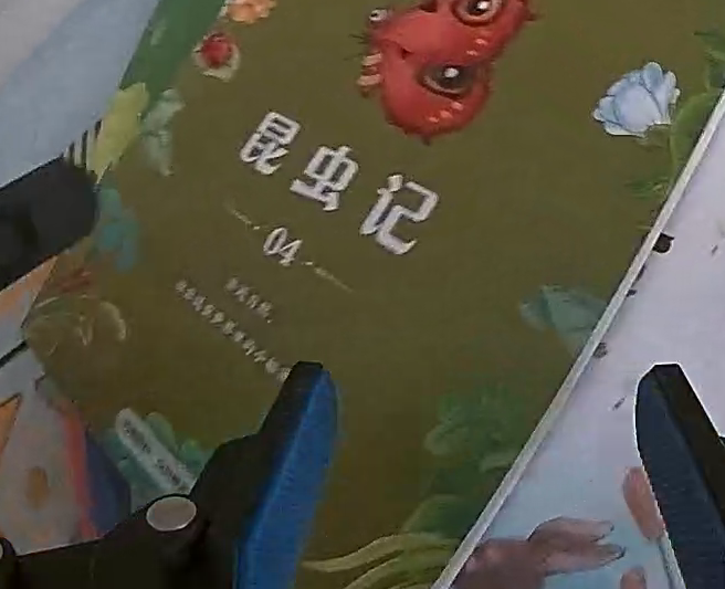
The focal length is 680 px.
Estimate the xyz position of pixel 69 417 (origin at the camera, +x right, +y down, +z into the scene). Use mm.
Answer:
(-115, 49, 245)

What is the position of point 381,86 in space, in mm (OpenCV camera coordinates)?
(4, -55, 175)

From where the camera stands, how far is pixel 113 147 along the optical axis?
0.243 meters

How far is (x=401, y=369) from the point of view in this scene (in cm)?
15.0

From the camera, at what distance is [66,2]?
0.364 m

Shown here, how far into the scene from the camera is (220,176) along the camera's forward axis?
19.4 centimetres

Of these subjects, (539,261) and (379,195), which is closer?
(539,261)

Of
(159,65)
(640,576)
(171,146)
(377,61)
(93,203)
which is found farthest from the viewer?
(159,65)

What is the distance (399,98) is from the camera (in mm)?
171

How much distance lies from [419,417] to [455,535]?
0.027 meters

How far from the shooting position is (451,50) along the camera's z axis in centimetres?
16.7

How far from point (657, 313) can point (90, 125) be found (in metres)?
0.267

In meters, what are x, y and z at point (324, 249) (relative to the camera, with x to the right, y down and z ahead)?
(-0.009, -0.011, 0.169)

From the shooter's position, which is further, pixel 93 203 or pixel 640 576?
pixel 93 203

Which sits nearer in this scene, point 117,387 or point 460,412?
point 460,412

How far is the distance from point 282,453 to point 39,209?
7.9cm

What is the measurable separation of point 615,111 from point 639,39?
0.021m

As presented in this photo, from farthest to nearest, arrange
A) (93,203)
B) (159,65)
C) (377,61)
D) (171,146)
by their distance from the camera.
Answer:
(159,65)
(171,146)
(377,61)
(93,203)

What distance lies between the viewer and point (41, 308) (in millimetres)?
221

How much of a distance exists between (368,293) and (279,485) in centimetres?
7.5

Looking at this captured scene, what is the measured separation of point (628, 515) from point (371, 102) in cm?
11.9

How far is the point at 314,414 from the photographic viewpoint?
0.109 m

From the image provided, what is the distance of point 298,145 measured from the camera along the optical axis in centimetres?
18.3
